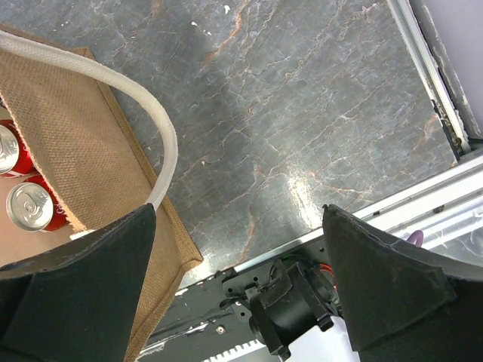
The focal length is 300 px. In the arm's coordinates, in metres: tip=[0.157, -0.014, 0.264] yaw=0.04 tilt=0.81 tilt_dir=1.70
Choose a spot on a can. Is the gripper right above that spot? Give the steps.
Can: pixel (34, 210)
Where the gripper would land: (257, 178)
Offset right in the picture ≈ -0.232 m
Offset up in the picture ≈ -0.026 m
Picture right, in the arm's axes = (cos(yaw), sin(yaw)) = (cos(0.04), sin(0.04)) = (0.999, 0.040)
Picture up, in the arm's axes = (-sin(yaw), cos(yaw)) = (-0.040, 0.999)
Move = offset right × picture right + offset up × picture up = -0.232 × (0.999, 0.040) + (-0.026) × (-0.040, 0.999) = (-0.231, -0.035) m
Goal = tip + move = (0.157, -0.014) + (-0.231, -0.035) = (-0.074, -0.049) m
Length of the move = √((-0.231)² + (-0.035)²) = 0.234 m
Lined up (within 0.02 m)? 0.234 ≥ 0.02, so no
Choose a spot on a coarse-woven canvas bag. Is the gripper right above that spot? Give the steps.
Coarse-woven canvas bag: pixel (84, 148)
Where the gripper would land: (257, 178)
Offset right in the picture ≈ -0.131 m
Offset up in the picture ≈ 0.037 m
Picture right, in the arm's axes = (cos(yaw), sin(yaw)) = (cos(0.04), sin(0.04)) = (0.999, 0.040)
Picture up, in the arm's axes = (-sin(yaw), cos(yaw)) = (-0.040, 0.999)
Move = offset right × picture right + offset up × picture up = -0.131 × (0.999, 0.040) + 0.037 × (-0.040, 0.999) = (-0.132, 0.032) m
Goal = tip + move = (0.157, -0.014) + (-0.132, 0.032) = (0.025, 0.018) m
Length of the move = √((-0.132)² + 0.032²) = 0.136 m
Lined up (within 0.02 m)? 0.136 ≥ 0.02, so no
